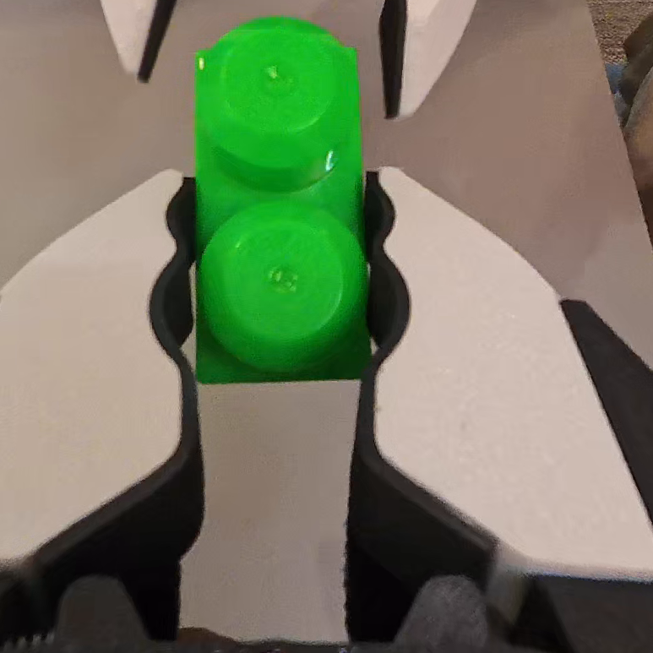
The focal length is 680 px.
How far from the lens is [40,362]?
82 mm

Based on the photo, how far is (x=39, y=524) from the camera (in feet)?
0.22

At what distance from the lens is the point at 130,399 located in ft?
0.26

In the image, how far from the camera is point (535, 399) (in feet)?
0.27

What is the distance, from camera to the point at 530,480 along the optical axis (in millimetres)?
74

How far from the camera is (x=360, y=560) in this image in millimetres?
241

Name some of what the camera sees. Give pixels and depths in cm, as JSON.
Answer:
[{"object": "green two-stud block", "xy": [277, 232], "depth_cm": 10.2}]
